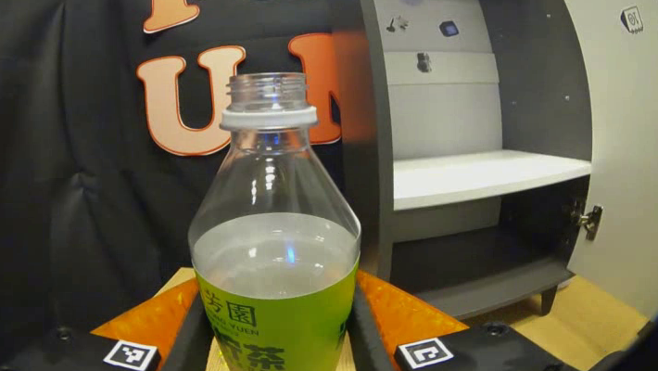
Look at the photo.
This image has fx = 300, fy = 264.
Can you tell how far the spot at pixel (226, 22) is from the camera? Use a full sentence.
The camera is separated from the spot at pixel (226, 22) by 0.63 metres.

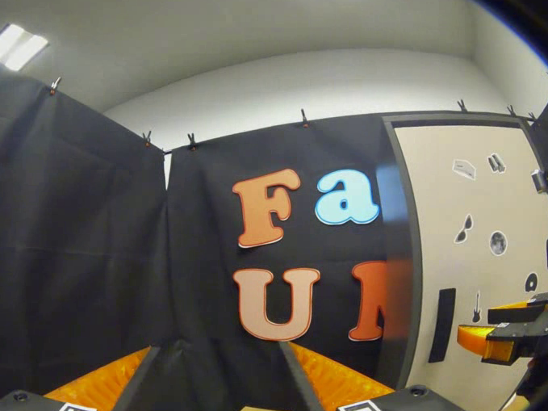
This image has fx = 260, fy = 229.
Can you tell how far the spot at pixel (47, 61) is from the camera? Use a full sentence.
The camera is separated from the spot at pixel (47, 61) by 1.33 metres.

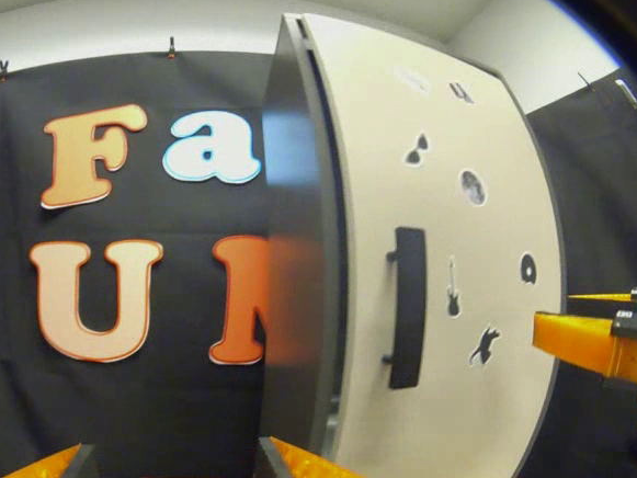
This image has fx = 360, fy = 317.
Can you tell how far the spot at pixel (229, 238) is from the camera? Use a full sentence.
The camera is separated from the spot at pixel (229, 238) by 0.72 metres.

